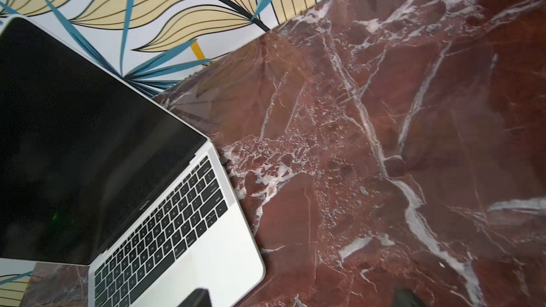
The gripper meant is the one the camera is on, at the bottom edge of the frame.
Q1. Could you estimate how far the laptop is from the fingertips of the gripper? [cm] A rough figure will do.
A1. 37

